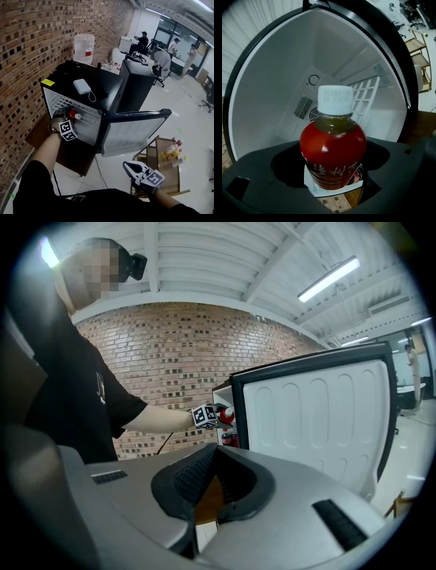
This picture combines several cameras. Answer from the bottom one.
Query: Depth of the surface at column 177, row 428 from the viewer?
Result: 38.1 centimetres
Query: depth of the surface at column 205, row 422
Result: 36.5 centimetres
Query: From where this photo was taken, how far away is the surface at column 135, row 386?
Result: 91.5 centimetres
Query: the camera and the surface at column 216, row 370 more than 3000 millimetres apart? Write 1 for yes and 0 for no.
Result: 0
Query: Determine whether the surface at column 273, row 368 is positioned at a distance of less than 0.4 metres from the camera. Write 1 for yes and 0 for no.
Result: 1
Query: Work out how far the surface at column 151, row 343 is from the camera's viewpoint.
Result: 98.6 centimetres
